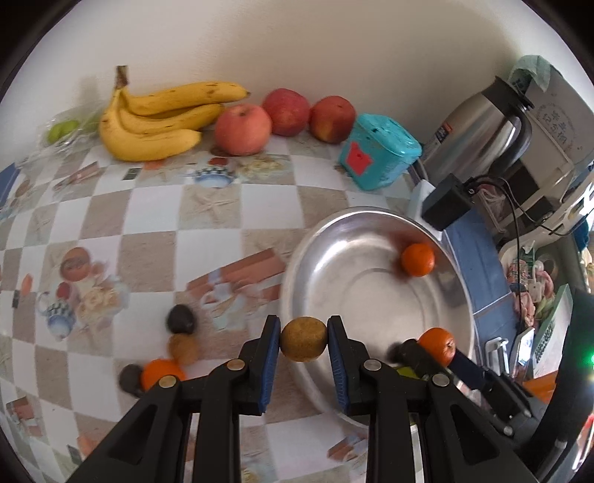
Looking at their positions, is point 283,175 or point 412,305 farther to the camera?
point 283,175

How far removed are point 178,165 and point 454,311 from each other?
38.9 cm

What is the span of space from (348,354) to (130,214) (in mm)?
247

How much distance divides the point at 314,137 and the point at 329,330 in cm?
31.9

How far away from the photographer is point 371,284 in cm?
23.7

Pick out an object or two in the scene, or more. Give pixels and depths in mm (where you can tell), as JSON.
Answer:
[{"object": "steel kettle", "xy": [479, 123]}, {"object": "teal plastic box", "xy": [379, 152], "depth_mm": 240}, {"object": "grey appliance", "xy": [557, 126]}, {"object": "round brownish-green fruit", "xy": [303, 344], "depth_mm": 109}]

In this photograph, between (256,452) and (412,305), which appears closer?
(256,452)

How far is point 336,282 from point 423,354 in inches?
4.39

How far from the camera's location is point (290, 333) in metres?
0.111

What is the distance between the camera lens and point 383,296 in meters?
0.235

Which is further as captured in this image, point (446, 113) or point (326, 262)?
point (446, 113)

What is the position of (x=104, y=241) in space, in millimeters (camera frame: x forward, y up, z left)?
(174, 22, 207)

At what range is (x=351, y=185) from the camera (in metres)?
0.295

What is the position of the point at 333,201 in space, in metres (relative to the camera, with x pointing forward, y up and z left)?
(0.272, 0.074, -0.040)

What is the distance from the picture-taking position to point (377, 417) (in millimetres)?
53

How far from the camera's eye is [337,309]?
0.706ft

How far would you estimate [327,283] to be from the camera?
223mm

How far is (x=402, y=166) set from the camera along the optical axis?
0.266 m
